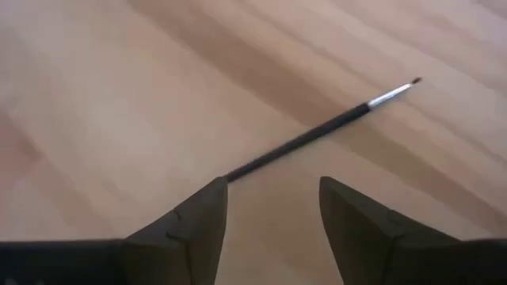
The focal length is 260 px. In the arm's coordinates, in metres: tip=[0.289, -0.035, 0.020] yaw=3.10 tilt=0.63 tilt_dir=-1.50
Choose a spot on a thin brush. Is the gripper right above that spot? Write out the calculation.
Thin brush: pixel (317, 134)
Where the gripper would land: (275, 194)
Gap right in the picture ≈ 0.026 m
Gap up in the picture ≈ 0.035 m
Picture right, in the arm's axes = (cos(yaw), sin(yaw)) = (cos(3.10), sin(3.10)) = (-0.999, 0.042)
Picture up, in the arm's axes = (-sin(yaw), cos(yaw)) = (-0.042, -0.999)
Move = gap right · picture right + gap up · picture up = 0.026 · (-0.999, 0.042) + 0.035 · (-0.042, -0.999) = (-0.027, -0.034) m
New position = tip + move = (0.289, -0.035) + (-0.027, -0.034) = (0.262, -0.069) m
Distance to move = √((-0.027)² + (-0.034)²) = 0.043 m
Lined up (within 0.02 m)? 0.043 ≥ 0.02, so no
